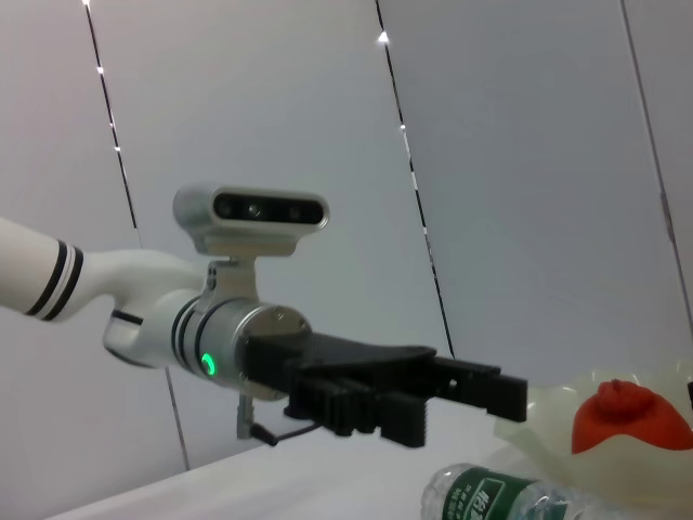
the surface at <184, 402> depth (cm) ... 82.5
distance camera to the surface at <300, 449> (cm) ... 78.8
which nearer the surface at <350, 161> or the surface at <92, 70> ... surface at <92, 70>
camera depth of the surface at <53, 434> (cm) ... 76.6
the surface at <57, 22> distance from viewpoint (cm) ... 79.8
